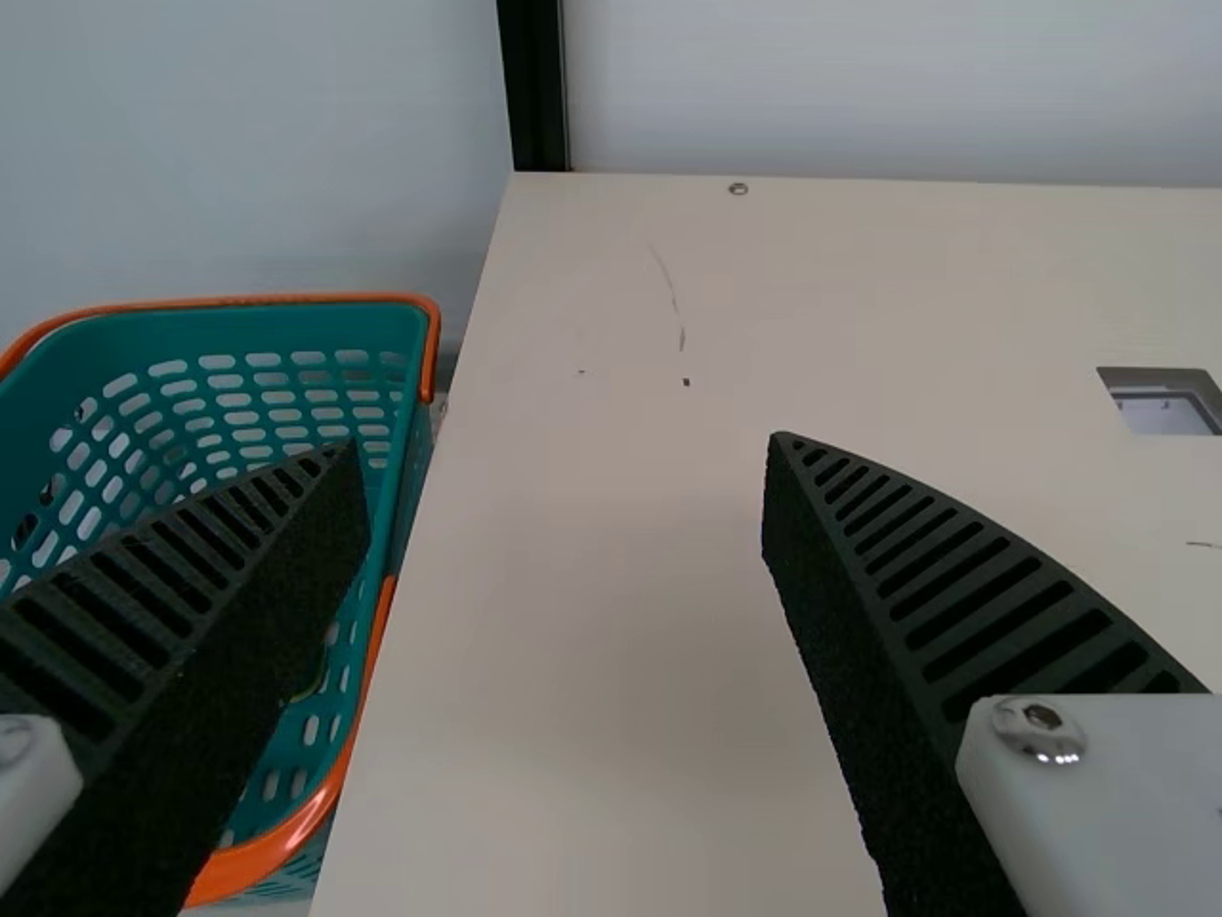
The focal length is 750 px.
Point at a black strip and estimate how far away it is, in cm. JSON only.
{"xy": [520, 52], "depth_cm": 49.4}
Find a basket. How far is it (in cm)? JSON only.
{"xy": [142, 405], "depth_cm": 55.2}
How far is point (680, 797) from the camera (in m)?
0.27
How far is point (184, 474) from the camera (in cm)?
60.0
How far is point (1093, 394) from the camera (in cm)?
40.0
